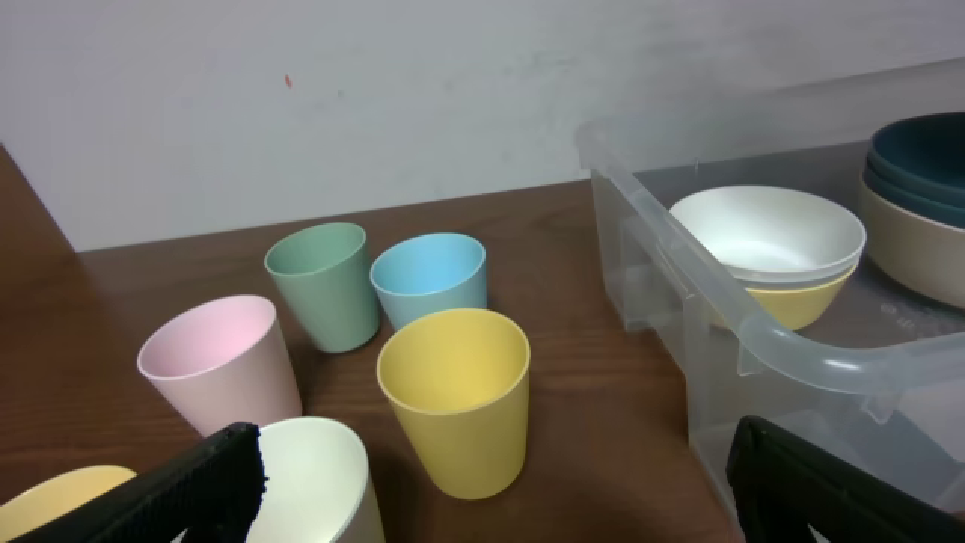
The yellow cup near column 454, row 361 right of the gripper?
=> no
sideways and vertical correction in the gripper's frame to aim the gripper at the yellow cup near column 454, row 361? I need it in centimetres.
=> left 1.8 centimetres; down 9.9 centimetres
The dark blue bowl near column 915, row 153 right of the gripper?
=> yes
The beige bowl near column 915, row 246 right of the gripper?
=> yes
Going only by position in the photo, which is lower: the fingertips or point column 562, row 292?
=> the fingertips
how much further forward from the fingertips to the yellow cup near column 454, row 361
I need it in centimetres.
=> roughly 16.2 centimetres
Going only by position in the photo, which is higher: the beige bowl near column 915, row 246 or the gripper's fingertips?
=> the beige bowl near column 915, row 246
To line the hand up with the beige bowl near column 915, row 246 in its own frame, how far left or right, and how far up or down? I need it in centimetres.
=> right 27.1 centimetres; down 4.7 centimetres
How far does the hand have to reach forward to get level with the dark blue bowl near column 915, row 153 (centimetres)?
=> roughly 30.0 centimetres
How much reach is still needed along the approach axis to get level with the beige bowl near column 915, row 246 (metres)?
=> roughly 0.211 metres
